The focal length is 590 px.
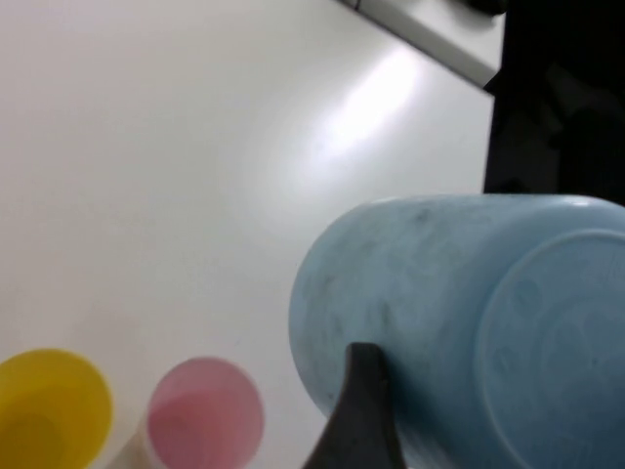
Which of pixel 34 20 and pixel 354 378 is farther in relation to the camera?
pixel 34 20

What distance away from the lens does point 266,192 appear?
2.031 feet

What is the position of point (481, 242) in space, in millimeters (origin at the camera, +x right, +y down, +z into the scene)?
(33, -1, 115)

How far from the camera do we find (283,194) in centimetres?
62.9

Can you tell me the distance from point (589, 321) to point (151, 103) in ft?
1.805

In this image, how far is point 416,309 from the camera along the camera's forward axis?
11.8cm

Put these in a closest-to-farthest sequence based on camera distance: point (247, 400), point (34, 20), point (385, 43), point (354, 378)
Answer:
point (354, 378), point (247, 400), point (34, 20), point (385, 43)

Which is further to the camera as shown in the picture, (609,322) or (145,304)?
(145,304)

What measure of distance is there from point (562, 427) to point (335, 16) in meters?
0.791

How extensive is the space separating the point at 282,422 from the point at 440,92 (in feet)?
1.793

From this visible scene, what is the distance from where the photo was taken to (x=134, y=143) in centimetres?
56.2

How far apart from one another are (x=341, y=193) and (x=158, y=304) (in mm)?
256

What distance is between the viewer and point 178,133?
0.596m

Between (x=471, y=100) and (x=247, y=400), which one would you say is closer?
(x=247, y=400)

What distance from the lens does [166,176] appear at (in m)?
0.563

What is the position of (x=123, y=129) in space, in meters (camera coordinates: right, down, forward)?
(-0.175, -0.112, 0.563)

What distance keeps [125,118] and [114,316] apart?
203 mm

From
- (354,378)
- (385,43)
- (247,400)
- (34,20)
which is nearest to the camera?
(354,378)

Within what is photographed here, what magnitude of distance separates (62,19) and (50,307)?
304 millimetres

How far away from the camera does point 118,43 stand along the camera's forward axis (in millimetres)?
610

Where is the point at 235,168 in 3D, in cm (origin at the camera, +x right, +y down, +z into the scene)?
(-7.6, -8.2, 61.4)

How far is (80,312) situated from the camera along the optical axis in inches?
18.24

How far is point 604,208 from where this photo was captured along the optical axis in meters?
0.119
